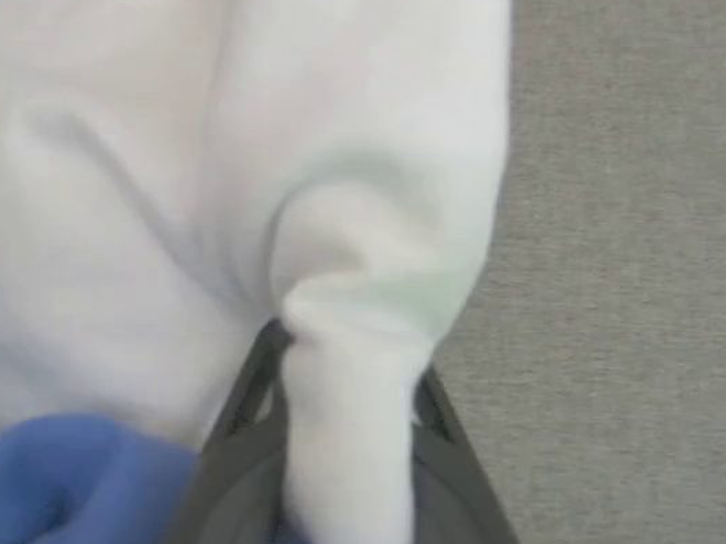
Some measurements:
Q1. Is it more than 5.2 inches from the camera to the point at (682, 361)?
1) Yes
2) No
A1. 1

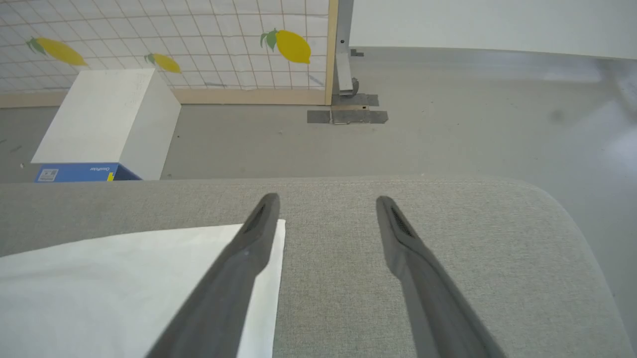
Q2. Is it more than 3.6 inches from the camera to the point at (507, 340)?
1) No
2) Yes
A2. 2

